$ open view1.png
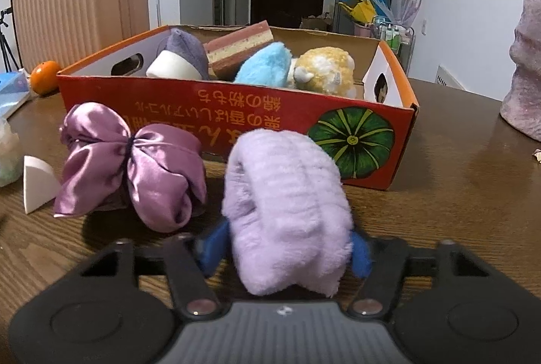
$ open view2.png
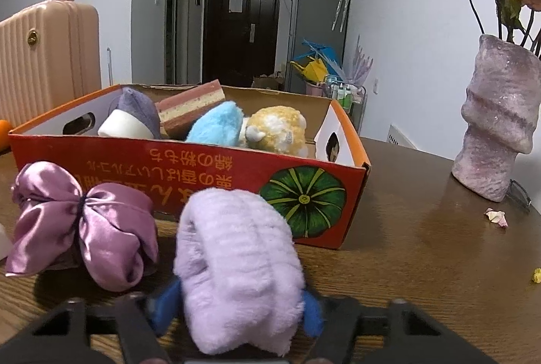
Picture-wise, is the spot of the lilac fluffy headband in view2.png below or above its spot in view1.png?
Below.
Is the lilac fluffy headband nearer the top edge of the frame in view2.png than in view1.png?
No.
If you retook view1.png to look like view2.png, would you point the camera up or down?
Up.
